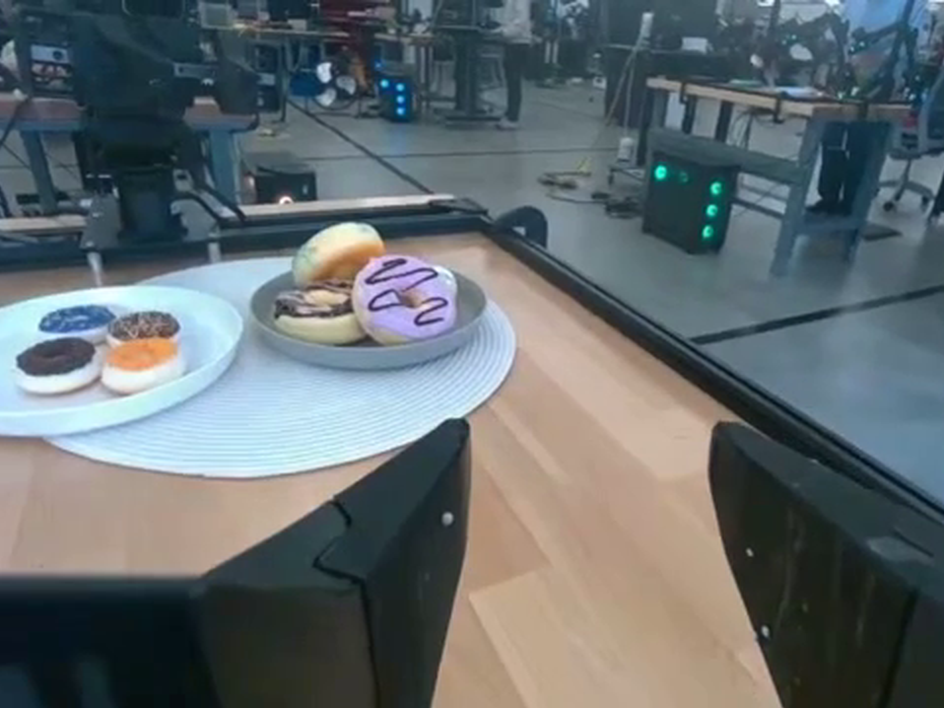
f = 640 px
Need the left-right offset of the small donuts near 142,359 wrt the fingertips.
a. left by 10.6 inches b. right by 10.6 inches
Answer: a
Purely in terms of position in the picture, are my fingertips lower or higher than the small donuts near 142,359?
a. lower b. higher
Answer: a
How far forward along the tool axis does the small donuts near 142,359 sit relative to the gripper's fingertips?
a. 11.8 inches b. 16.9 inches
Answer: a
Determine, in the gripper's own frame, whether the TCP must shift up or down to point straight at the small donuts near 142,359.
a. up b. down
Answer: b
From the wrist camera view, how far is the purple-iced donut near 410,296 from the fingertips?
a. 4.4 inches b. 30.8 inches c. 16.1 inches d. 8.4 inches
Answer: c
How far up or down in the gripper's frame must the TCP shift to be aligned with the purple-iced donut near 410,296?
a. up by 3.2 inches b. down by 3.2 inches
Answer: b
